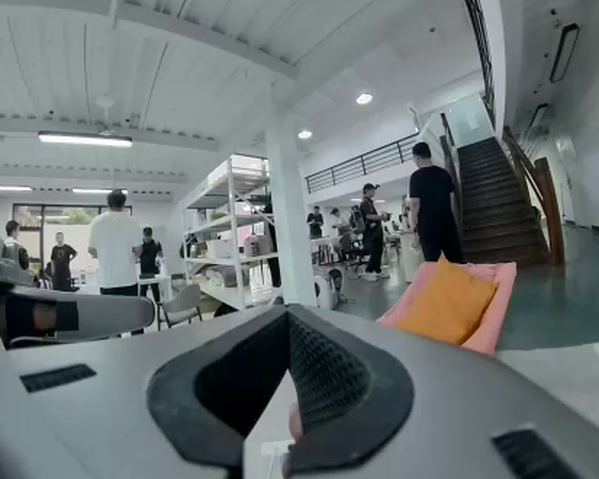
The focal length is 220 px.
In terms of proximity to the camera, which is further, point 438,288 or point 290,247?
point 290,247

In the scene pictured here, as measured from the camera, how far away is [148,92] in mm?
1722

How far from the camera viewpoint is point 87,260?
3.526 m

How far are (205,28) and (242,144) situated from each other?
1.682m

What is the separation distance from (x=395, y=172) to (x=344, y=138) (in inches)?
95.21

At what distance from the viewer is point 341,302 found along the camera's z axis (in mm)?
2678

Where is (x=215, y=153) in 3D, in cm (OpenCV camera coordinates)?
(-136.1, -136.2, 318.2)

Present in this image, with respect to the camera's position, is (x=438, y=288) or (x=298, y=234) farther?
(x=298, y=234)

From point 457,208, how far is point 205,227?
404.0cm

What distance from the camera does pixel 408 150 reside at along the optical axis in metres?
5.989

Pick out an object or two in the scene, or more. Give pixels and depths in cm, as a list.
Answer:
- cushion (448, 301): 99.3 cm

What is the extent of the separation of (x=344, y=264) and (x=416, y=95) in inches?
216.92

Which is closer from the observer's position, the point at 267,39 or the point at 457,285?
the point at 457,285

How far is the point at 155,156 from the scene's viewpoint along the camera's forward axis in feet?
10.790

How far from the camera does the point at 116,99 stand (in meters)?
1.663

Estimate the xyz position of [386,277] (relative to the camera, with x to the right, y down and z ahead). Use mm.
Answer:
(1448, 667, 3596)

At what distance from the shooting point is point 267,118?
6.980 ft

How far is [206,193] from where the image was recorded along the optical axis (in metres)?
2.486
